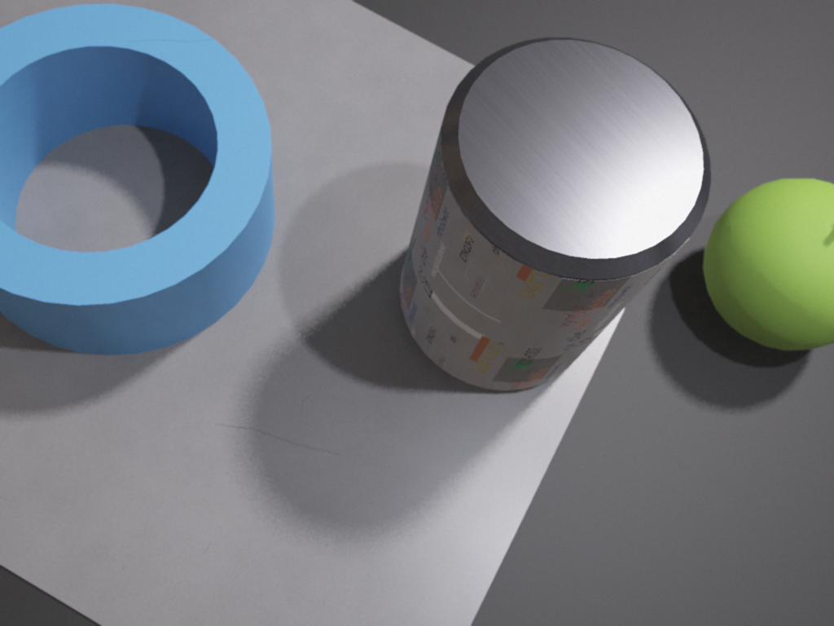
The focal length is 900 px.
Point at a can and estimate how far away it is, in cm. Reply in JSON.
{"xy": [547, 209], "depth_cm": 22.7}
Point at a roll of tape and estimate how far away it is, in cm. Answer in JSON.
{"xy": [143, 86], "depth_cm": 32.0}
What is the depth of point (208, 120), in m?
0.310
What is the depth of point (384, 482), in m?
0.307
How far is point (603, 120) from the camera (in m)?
0.239
